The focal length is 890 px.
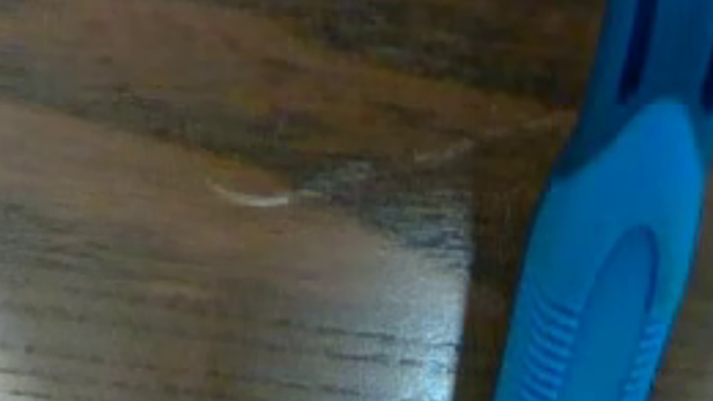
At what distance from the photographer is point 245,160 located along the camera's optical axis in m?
0.077

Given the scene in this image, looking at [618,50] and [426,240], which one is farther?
[426,240]

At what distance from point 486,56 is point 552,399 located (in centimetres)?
2.8

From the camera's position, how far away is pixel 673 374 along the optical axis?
8.4 cm

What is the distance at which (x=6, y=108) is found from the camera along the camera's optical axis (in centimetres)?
7.6

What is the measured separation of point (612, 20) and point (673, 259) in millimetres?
17

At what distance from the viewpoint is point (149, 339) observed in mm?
85

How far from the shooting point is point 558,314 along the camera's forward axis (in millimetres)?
64

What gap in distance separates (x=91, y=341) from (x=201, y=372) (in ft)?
0.036

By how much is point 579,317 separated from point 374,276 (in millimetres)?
23

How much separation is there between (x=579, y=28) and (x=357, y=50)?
18mm

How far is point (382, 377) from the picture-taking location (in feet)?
0.282

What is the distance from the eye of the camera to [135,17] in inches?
2.85

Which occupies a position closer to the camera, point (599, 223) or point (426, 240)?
point (599, 223)

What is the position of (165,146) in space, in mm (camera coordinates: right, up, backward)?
(-16, 4, -77)

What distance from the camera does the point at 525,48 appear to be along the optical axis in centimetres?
7.2

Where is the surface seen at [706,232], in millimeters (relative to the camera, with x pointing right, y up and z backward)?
(31, -3, -78)

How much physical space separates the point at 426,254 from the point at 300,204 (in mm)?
12

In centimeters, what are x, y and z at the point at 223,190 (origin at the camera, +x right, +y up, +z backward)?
(-1.2, 0.1, -7.8)

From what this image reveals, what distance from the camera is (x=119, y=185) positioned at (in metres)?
0.079
